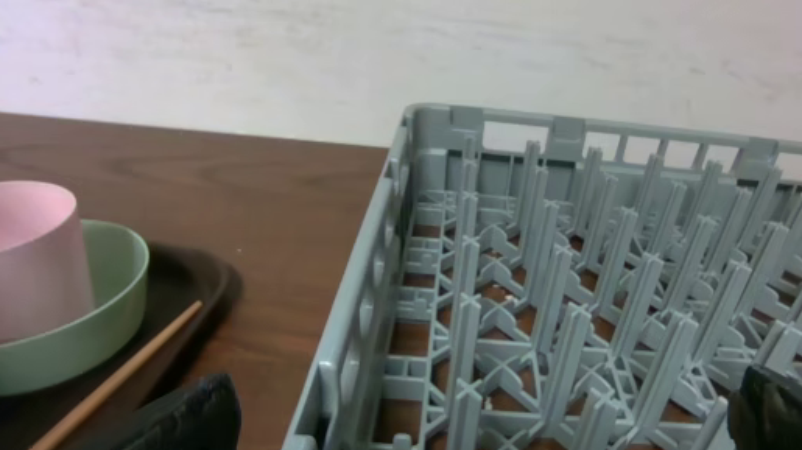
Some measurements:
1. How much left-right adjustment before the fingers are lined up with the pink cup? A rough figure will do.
9 inches to the left
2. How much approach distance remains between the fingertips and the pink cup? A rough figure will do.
6 inches
